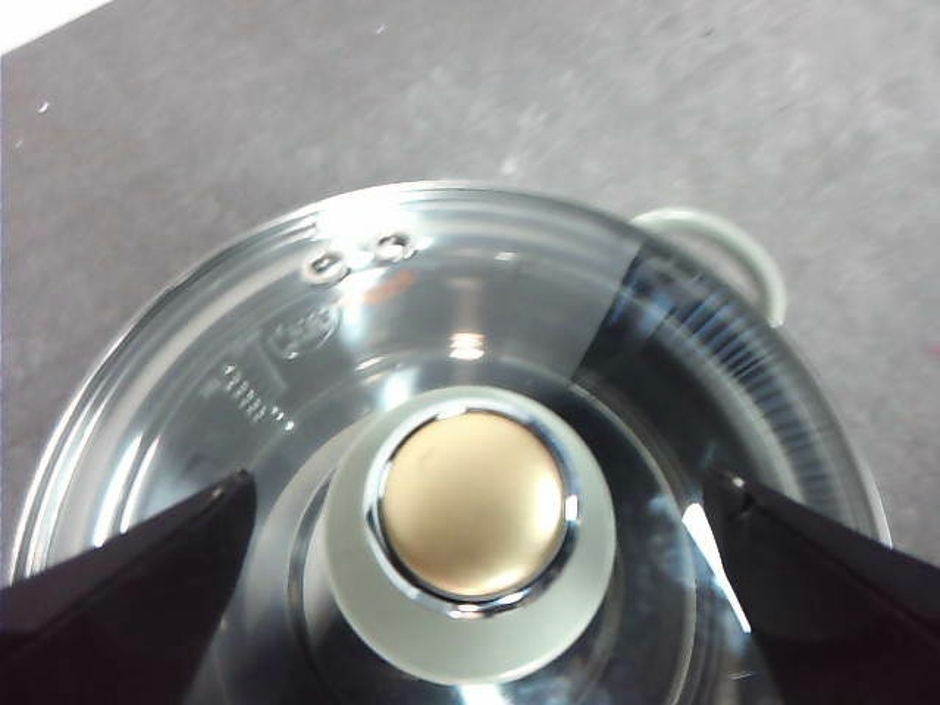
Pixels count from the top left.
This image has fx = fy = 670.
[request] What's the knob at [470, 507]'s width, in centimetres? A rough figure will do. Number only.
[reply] 4
